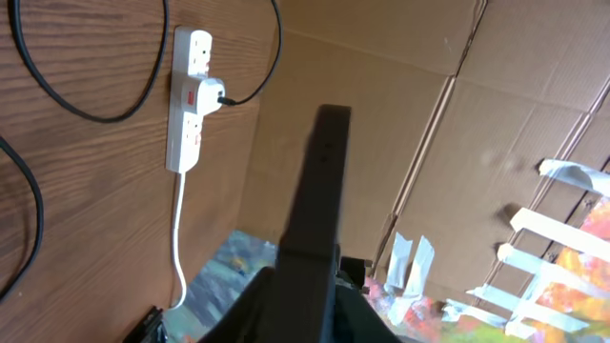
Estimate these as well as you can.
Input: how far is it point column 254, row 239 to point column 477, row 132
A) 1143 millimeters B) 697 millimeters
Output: B
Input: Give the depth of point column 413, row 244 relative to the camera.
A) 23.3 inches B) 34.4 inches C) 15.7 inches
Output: B
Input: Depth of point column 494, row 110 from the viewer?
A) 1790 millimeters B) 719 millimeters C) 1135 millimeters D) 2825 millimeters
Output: B
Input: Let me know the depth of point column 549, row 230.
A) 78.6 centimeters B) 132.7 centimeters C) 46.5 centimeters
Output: A
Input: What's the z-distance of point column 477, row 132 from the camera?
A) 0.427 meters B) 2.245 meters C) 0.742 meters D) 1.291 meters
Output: C
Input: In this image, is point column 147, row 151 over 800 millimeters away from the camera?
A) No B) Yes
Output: A
